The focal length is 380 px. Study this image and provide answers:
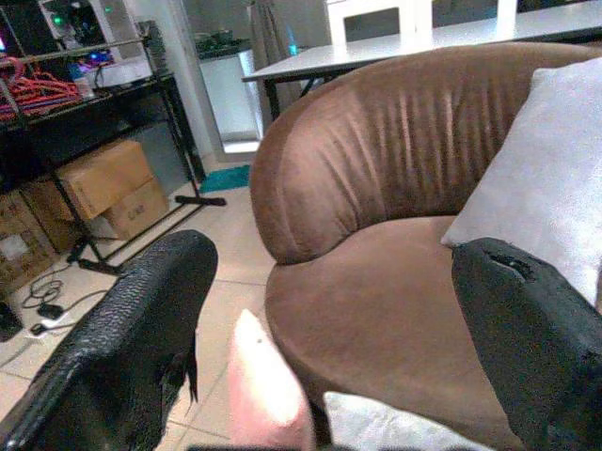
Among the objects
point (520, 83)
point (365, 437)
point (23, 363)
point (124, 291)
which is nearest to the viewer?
point (124, 291)

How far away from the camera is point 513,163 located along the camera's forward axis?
0.670 metres

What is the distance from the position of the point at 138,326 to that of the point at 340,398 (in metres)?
0.565

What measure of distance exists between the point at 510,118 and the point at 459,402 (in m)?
0.615

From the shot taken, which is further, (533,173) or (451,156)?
(451,156)

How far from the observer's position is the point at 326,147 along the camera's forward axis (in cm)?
87.6

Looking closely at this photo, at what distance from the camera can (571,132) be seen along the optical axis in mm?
618

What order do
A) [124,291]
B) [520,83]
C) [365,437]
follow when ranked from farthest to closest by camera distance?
[520,83] → [365,437] → [124,291]

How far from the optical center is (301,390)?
638mm

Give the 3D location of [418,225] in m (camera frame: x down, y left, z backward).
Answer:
(0.001, -0.266, -0.920)

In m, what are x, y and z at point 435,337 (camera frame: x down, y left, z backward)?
(0.175, -0.200, -0.597)

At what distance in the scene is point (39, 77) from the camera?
4.762 ft

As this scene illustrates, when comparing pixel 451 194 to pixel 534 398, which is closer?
pixel 534 398

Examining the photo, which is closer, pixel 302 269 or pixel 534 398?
pixel 534 398

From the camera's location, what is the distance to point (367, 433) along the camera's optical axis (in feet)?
1.718

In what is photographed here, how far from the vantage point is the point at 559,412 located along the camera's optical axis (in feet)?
0.213

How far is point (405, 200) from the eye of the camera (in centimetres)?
95.0

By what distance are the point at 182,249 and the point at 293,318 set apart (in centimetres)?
66.5

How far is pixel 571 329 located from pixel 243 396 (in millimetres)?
673

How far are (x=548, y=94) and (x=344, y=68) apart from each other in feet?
1.865

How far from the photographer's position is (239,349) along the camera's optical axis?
28.63 inches

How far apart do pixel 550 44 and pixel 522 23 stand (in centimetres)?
41.0

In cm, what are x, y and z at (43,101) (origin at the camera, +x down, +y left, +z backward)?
(-46.4, 98.1, -141.9)
